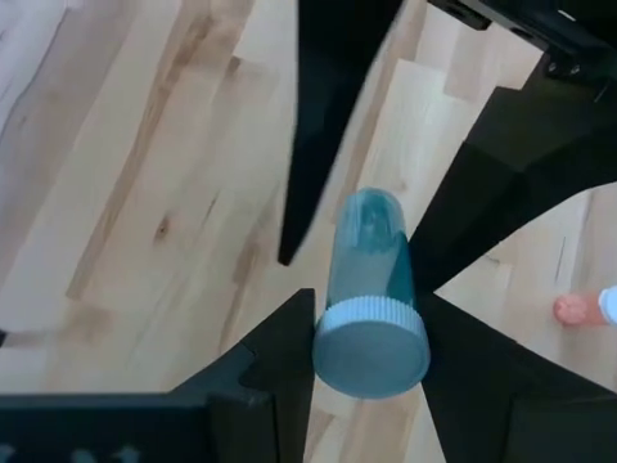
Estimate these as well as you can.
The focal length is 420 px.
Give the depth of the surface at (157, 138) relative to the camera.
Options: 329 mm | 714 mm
329 mm
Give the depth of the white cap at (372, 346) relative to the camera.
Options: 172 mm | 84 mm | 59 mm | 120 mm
84 mm
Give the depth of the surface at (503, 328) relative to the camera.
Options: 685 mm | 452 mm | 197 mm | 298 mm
298 mm
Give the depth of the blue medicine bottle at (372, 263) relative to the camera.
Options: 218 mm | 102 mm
102 mm
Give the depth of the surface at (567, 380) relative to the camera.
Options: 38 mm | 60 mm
60 mm
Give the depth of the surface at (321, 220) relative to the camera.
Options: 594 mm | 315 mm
315 mm
